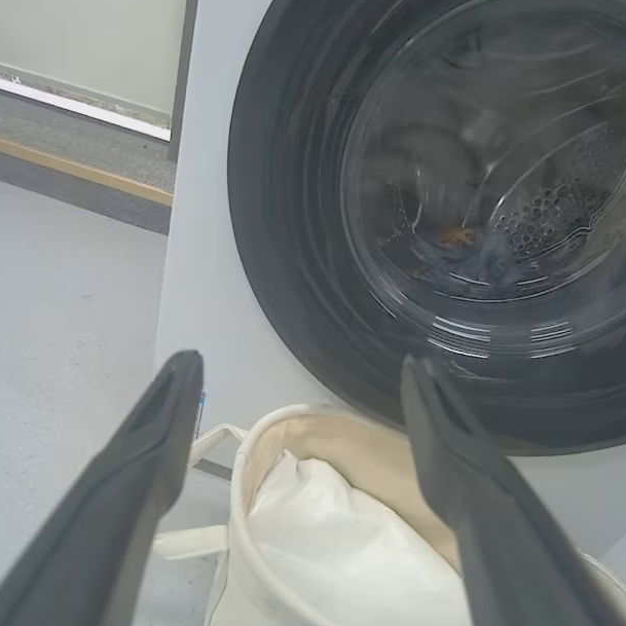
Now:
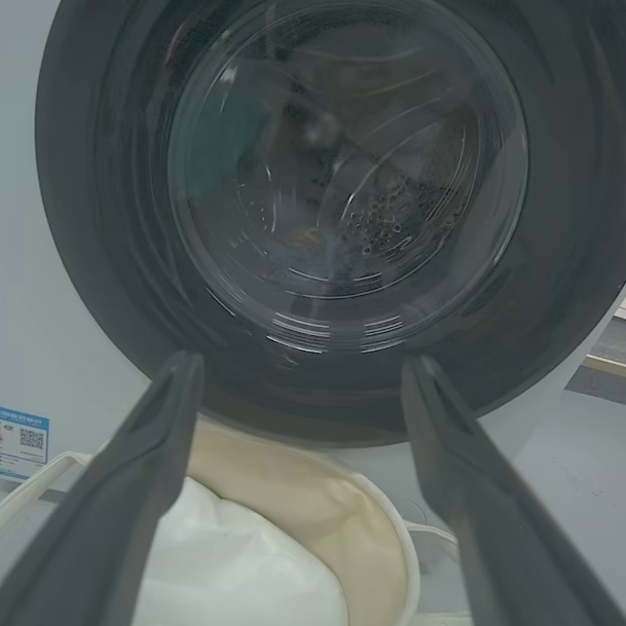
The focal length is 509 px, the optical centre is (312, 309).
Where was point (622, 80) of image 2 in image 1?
out of view
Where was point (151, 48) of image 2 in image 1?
[334, 52]
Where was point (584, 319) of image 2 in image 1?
out of view
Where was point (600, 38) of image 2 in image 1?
out of view
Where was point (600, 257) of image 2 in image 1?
out of view
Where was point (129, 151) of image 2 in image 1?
[303, 149]
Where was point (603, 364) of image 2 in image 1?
out of view
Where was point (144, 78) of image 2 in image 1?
[325, 80]
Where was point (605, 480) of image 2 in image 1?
out of view
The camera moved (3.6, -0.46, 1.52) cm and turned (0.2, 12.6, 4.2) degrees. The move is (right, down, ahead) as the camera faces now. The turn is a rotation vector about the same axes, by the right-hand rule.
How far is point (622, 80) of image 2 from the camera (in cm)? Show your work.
Same point in image 1: out of view, so can't triangulate
Depth ≈ 35.8 cm
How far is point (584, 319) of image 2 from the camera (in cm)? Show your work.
Same point in image 1: out of view, so can't triangulate
Depth ≈ 43.6 cm
